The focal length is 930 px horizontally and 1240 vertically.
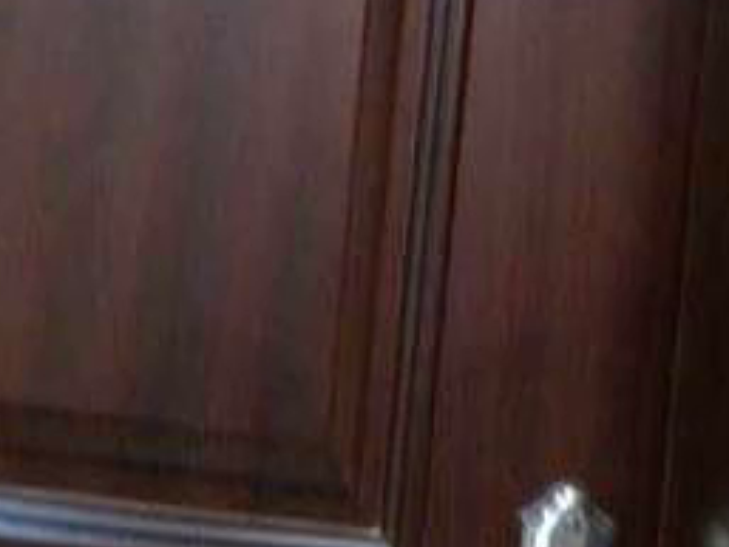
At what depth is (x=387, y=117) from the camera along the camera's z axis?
41.9cm

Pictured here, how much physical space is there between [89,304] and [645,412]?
0.244 meters

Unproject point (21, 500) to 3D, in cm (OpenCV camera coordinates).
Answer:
(-13.6, 7.0, 39.8)

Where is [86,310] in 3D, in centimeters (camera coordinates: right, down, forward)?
(-11.1, 1.3, 40.4)

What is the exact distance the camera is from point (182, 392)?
405 millimetres

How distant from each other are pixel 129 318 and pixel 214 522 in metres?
0.072

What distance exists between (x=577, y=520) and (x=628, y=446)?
0.038 metres

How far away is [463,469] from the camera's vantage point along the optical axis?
0.411 m

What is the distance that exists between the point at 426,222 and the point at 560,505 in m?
0.113

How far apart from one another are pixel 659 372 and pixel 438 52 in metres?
0.150

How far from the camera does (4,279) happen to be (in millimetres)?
403

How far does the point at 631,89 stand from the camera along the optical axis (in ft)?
1.392

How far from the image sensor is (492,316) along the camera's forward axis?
41.5 centimetres

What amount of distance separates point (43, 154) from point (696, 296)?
27.9cm

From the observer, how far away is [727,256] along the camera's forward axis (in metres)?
0.380

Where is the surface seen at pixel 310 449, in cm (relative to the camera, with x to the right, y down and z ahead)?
(-2.2, 5.8, 40.8)

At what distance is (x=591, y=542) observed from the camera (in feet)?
1.310

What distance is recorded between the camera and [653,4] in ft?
1.401
